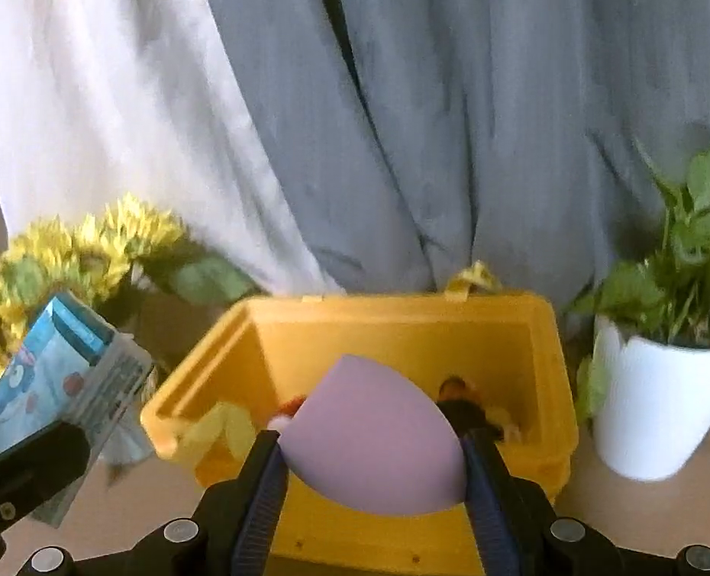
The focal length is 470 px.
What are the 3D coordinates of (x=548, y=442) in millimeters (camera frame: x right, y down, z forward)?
(108, 85, 236)

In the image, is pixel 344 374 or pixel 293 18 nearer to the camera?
pixel 344 374

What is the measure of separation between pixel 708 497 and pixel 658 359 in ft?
0.555

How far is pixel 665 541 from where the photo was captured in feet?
0.911

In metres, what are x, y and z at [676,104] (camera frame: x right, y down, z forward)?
(0.267, -0.159, 0.305)

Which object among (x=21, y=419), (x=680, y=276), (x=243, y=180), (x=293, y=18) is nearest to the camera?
(x=21, y=419)

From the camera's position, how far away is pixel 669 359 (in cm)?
27.2

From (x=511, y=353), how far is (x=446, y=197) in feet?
0.530

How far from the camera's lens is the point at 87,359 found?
0.127m

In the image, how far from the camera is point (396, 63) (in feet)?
1.225

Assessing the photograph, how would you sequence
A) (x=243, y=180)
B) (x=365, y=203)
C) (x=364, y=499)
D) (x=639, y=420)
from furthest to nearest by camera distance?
(x=243, y=180) > (x=365, y=203) > (x=639, y=420) > (x=364, y=499)

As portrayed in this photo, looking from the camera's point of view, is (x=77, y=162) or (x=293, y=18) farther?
(x=77, y=162)

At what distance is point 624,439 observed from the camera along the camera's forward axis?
0.336 meters

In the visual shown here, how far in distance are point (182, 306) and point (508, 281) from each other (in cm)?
37.5

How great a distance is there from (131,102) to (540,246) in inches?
16.65

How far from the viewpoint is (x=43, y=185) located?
46.0 cm

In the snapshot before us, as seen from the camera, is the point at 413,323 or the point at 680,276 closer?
the point at 680,276

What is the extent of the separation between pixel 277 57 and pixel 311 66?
3.6 cm

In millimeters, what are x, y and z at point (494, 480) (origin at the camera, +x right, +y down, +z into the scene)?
(29, 40, 90)

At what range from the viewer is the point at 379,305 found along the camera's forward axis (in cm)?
41.7

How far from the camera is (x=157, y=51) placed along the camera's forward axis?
0.403 meters

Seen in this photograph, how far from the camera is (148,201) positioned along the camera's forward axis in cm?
48.1

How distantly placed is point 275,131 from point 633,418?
0.425 m
